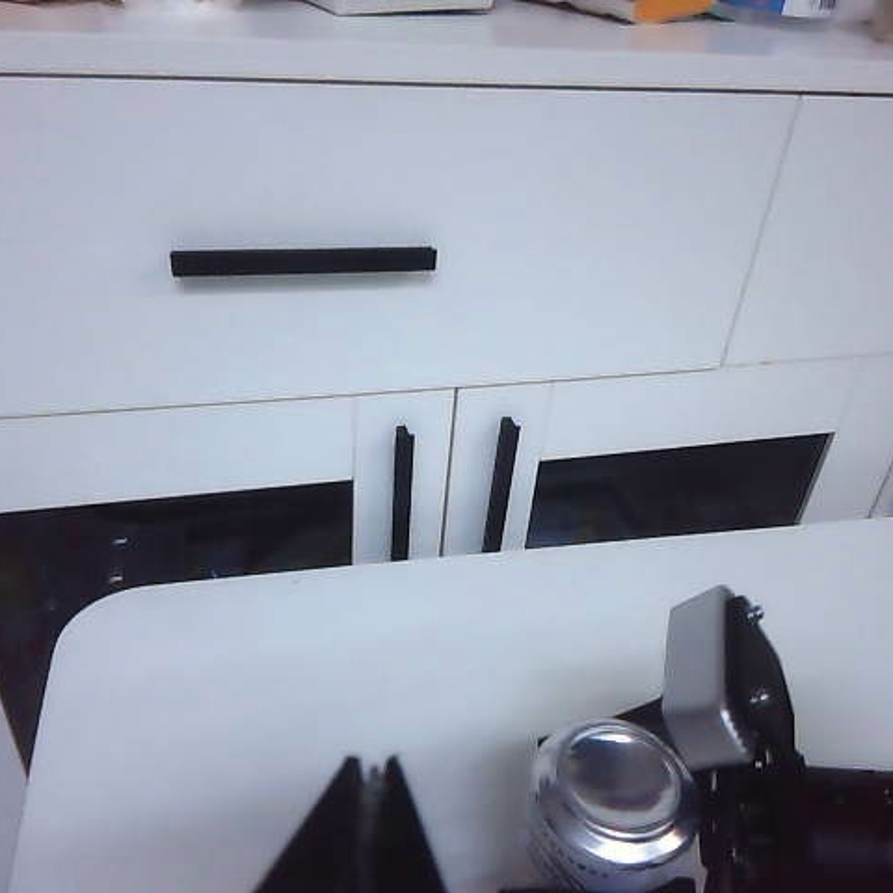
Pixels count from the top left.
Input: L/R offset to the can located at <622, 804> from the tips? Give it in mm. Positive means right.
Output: +72
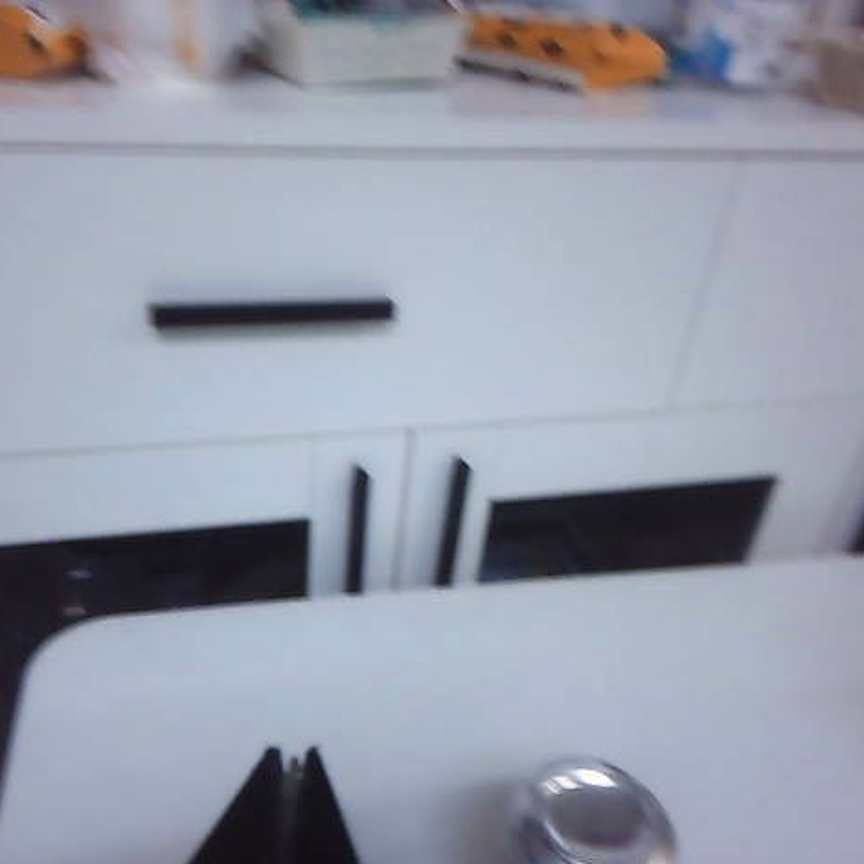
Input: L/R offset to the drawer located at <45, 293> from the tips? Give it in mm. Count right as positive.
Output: -183
